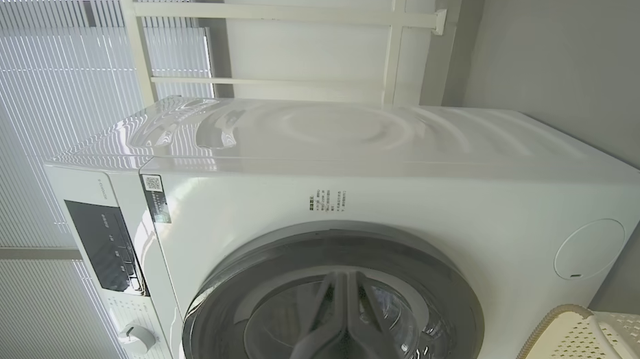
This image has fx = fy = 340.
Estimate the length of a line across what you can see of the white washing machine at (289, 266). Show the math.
Actual size ≈ 74.4 cm
Endpoints: (86, 260), (605, 276)
Apparent size = √((605 - 86)² + (276 - 260)²) = 519 px
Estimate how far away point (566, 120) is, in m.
0.59
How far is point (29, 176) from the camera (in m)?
1.17
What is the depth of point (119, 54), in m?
1.01
